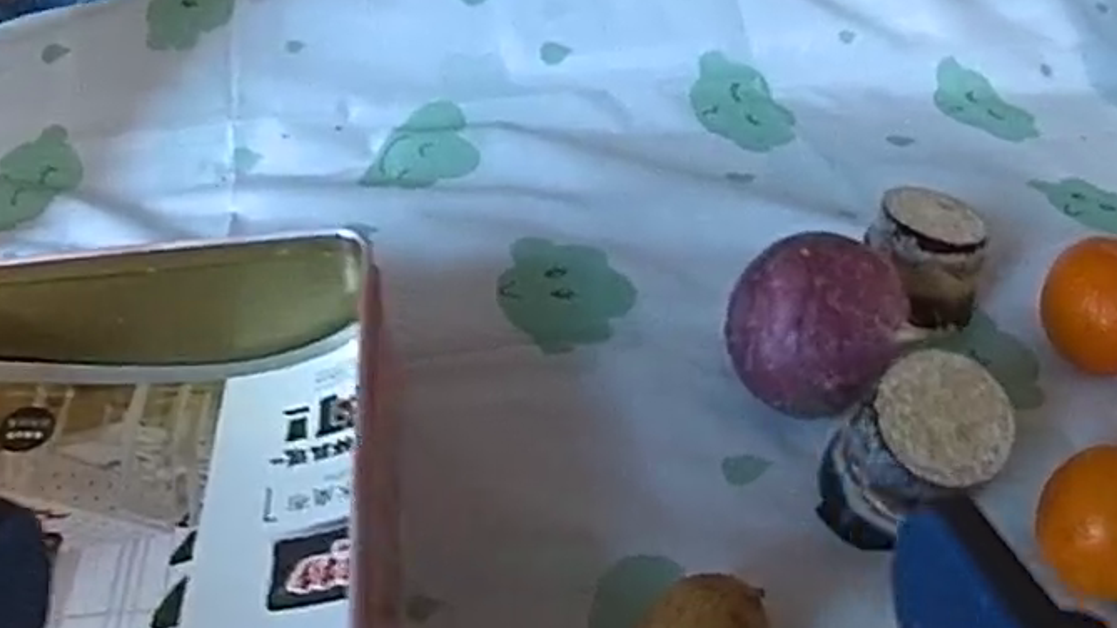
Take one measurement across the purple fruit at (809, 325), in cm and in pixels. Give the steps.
Actual size ≈ 4.8 cm
Edges: (758, 396), (868, 247)
Apparent size = √((868 − 758)² + (396 − 247)²) = 185 px
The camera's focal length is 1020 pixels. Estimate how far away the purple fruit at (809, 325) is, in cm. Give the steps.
Distance from the camera = focal length × actual size ÷ apparent size = 1020 × 4.8 ÷ 185 = 26.5 cm
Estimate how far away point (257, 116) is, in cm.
43.6
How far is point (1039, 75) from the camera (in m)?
0.454
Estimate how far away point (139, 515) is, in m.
0.249
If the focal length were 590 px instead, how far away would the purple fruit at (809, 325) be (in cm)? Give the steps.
Distance from the camera = focal length × actual size ÷ apparent size = 590 × 4.8 ÷ 185 = 15.3 cm
